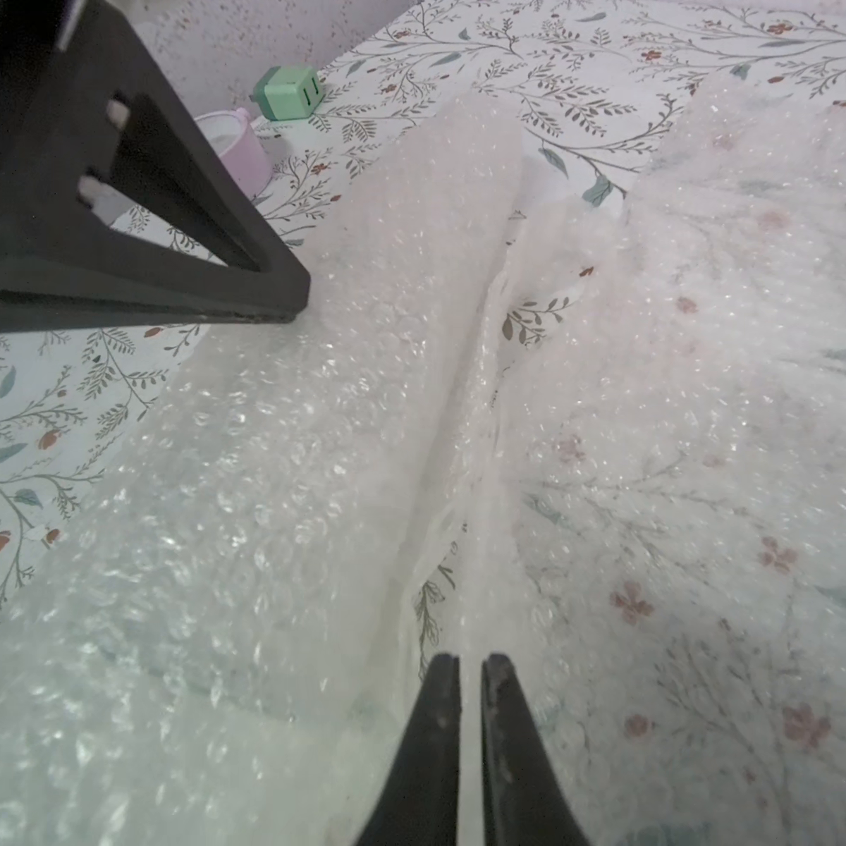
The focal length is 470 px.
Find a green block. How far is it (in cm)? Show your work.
Position in the image: (290, 86)
Opposite edges: (254, 95), (321, 89)
Apparent size = sqrt((321 - 254)**2 + (95 - 89)**2) = 67 px
True size ~ 5.8 cm
Depth = focal length * true size / apparent size = 470 * 5.8 / 67 = 40.7 cm
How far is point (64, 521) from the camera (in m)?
0.239
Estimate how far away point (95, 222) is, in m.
0.105
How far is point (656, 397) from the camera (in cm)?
21.5
